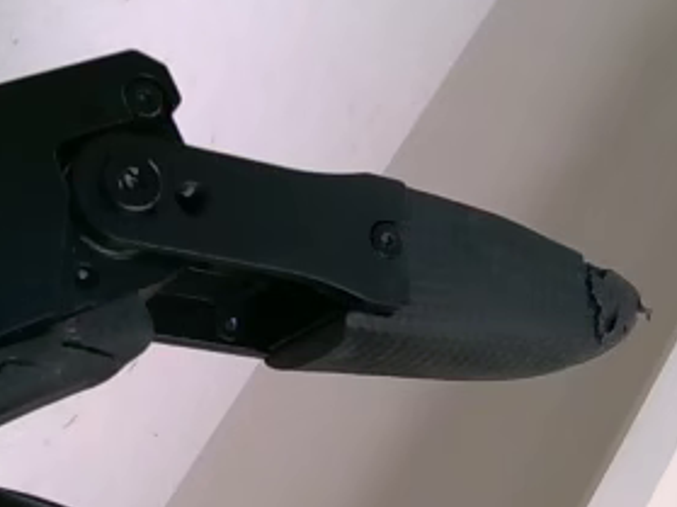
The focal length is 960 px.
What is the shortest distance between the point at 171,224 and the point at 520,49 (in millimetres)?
934

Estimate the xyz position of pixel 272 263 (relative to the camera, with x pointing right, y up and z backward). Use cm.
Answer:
(-0.6, -0.1, -8.9)

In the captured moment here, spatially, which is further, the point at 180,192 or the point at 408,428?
the point at 408,428

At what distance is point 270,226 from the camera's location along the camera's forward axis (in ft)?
0.296

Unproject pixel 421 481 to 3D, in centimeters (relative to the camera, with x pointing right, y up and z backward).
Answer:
(7.7, -21.6, -90.9)

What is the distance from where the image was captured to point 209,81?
47.5cm

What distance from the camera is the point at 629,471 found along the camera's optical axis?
0.926m

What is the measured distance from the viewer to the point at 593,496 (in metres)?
0.927

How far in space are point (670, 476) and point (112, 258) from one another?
38.32 inches

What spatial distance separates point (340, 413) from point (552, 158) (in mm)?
391

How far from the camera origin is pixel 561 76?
1038 millimetres

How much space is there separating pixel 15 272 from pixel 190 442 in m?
0.672

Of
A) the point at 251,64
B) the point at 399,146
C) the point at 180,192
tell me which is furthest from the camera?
the point at 399,146

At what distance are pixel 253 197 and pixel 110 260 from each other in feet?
0.050

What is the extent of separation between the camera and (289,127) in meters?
0.605

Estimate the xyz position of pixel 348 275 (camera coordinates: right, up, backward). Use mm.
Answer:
(1, -2, -94)

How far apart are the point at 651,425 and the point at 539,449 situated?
0.359 feet

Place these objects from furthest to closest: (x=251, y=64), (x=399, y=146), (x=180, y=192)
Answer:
(x=399, y=146) > (x=251, y=64) > (x=180, y=192)

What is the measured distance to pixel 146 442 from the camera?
2.089 ft

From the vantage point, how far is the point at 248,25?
0.485m

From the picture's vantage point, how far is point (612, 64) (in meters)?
1.080

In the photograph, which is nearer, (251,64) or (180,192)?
(180,192)
